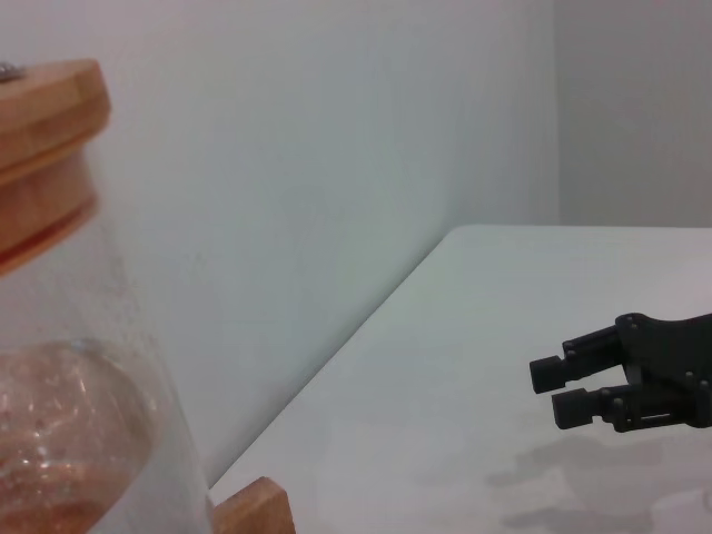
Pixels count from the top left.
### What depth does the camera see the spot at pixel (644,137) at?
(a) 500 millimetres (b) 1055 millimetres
(b)

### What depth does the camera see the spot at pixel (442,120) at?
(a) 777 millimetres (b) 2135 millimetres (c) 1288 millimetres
(a)

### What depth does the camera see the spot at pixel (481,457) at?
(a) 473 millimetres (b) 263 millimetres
(a)

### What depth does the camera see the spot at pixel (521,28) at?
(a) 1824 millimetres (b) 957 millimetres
(b)

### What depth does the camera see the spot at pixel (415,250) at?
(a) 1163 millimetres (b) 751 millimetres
(b)

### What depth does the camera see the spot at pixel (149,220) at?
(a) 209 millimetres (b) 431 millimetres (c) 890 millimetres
(b)

